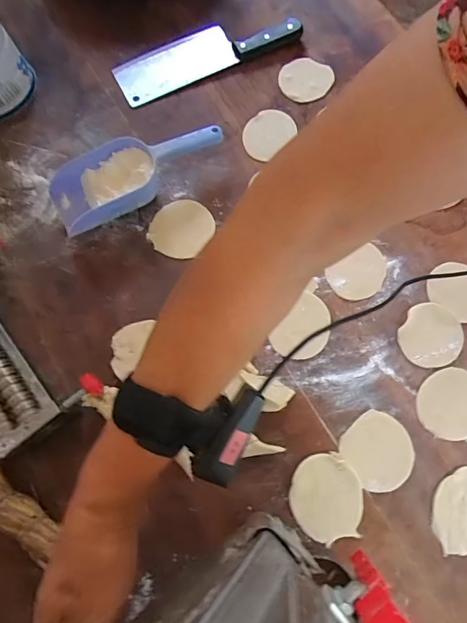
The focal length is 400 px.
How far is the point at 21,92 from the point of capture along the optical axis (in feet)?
2.048

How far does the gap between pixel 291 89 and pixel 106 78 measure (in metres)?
0.272

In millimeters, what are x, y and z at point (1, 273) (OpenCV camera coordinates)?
(-273, -48, 559)

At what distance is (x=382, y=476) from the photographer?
1.407 feet

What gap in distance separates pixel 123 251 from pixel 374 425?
0.379 metres

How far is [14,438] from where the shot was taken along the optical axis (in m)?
0.455

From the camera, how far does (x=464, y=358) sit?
0.453 m

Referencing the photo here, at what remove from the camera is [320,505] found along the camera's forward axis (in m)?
0.427

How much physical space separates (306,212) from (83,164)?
0.425 metres

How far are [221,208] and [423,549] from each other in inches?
18.50

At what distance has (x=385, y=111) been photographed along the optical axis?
0.175 meters

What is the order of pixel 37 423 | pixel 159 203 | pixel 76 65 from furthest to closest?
pixel 76 65 → pixel 159 203 → pixel 37 423

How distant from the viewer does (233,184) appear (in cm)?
56.3

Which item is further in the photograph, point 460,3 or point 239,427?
point 239,427

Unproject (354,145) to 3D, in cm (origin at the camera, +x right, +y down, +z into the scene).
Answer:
(6.1, -8.0, 18.6)

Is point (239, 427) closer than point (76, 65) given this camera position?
Yes

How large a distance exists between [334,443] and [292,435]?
4.8 centimetres

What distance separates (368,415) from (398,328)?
0.371 ft

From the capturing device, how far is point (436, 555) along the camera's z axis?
0.402 meters

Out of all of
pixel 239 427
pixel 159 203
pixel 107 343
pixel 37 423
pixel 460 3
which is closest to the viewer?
pixel 460 3

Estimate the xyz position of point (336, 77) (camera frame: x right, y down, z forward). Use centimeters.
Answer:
(16.5, -35.5, 58.6)

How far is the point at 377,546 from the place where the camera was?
41.1cm

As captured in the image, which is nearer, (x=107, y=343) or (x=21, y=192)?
(x=107, y=343)
